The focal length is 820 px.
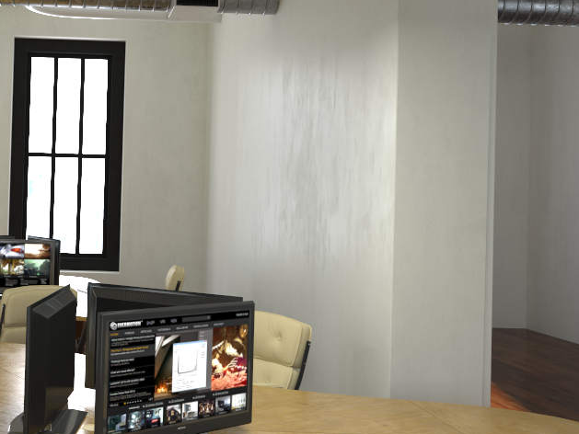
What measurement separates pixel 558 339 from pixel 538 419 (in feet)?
26.7

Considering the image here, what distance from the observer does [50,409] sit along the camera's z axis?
3.11 meters

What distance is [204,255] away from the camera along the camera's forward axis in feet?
37.3

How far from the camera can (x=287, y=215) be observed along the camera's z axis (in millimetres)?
7156

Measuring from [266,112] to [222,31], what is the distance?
2884 mm

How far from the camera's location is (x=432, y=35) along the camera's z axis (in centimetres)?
495

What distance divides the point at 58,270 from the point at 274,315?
10.1 ft

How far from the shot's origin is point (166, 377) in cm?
308

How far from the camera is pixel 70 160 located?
18528mm

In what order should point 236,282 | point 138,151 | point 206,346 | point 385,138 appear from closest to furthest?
point 206,346 → point 385,138 → point 236,282 → point 138,151

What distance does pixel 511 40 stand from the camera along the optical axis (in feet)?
41.6

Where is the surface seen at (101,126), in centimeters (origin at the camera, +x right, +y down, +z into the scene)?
(-439, -215, 1891)

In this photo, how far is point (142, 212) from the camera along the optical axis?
11.4 m

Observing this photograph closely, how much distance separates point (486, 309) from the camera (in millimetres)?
5077

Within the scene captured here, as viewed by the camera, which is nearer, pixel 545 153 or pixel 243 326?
pixel 243 326

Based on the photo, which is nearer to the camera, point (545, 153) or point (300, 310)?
point (300, 310)

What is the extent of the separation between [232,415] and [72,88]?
643 inches

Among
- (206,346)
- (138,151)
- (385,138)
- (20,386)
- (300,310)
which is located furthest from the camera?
(138,151)

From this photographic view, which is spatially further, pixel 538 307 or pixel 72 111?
pixel 72 111

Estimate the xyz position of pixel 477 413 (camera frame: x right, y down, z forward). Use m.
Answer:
(0.85, 0.92, 4.17)

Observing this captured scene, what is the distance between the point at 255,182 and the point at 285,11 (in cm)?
182

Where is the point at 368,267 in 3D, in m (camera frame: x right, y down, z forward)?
(0.47, 0.31, 5.28)

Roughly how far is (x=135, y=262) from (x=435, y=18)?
729cm
